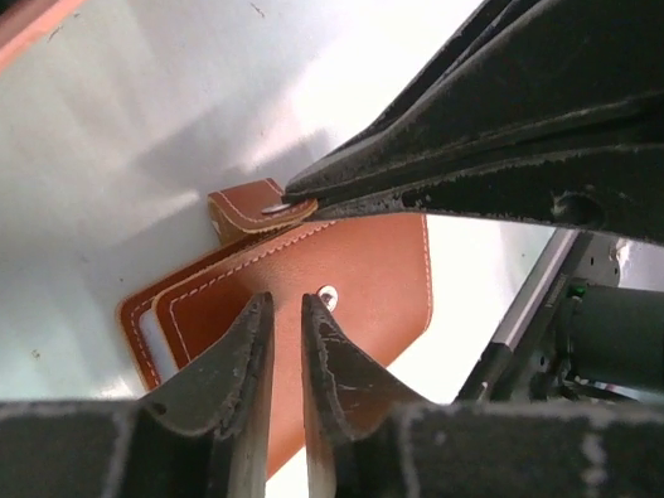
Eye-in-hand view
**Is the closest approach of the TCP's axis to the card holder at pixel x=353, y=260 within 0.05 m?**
Yes

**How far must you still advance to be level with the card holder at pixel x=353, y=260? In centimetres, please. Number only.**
2.5

